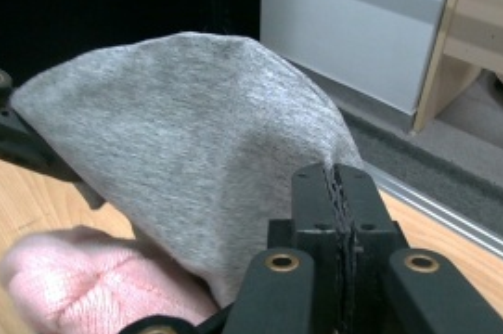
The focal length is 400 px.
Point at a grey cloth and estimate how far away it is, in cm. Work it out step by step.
Location: (180, 117)
Edge pixels: (116, 205), (265, 49)
Size in the image = sqrt((265 - 116)^2 + (205 - 49)^2) = 216 px
Physical size ≈ 7.5 cm
Distance = focal length * physical size / size in the image = 400 * 7.5 / 216 = 13.9 cm
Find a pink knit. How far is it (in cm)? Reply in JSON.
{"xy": [88, 281], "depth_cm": 12.8}
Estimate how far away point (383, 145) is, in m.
1.44
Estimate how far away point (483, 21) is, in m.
1.17
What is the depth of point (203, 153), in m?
0.13
